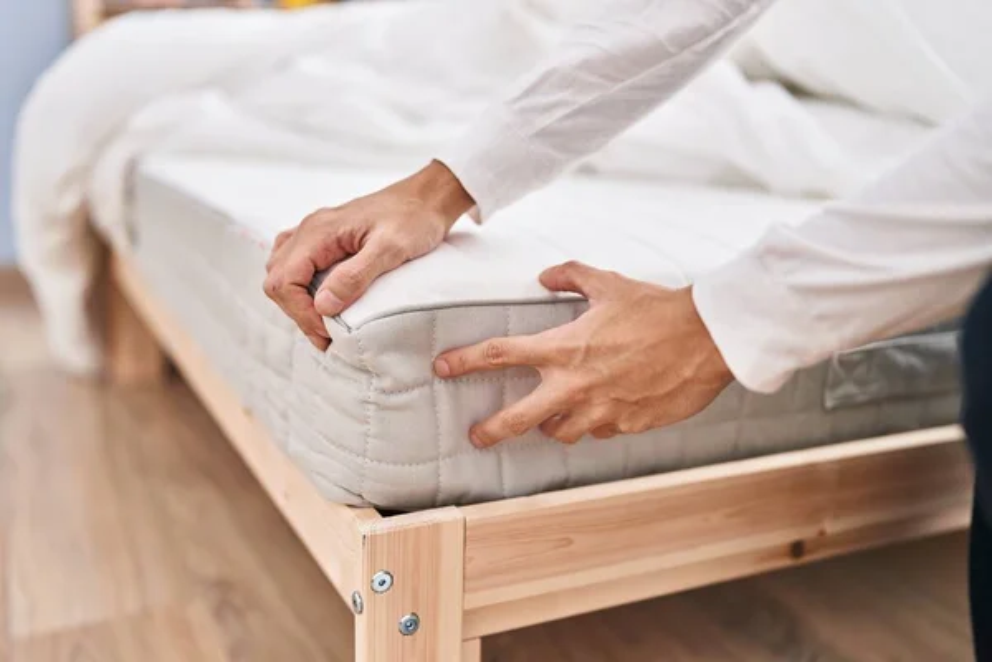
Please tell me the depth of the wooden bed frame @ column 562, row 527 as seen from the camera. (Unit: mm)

1204

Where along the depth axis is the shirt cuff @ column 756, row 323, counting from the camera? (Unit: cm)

107.7

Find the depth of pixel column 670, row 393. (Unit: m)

1.128

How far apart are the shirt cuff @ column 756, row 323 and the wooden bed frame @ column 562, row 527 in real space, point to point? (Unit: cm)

23.8

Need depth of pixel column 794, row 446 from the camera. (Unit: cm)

134.2

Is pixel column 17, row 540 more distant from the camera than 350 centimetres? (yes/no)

no

